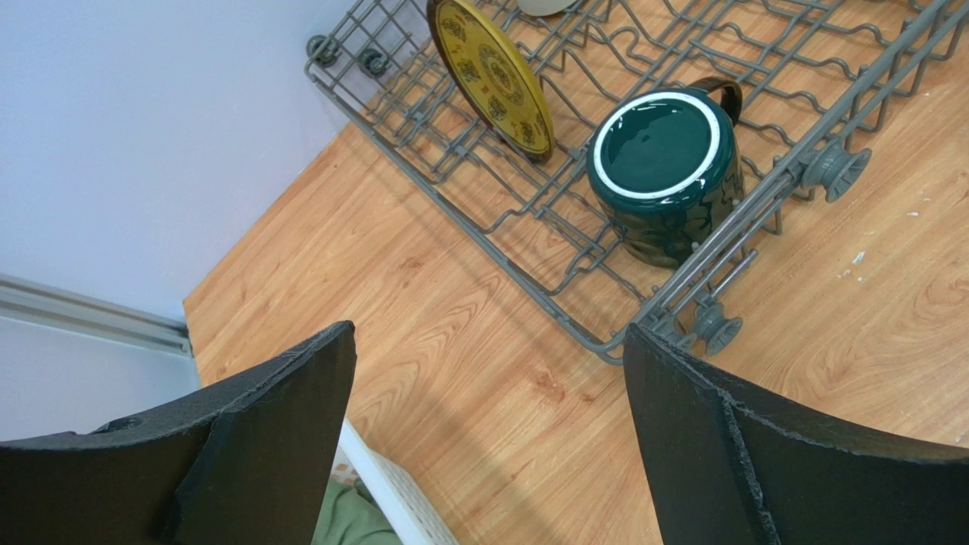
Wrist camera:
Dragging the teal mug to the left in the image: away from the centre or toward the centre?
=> toward the centre
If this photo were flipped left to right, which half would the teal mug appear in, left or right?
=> left
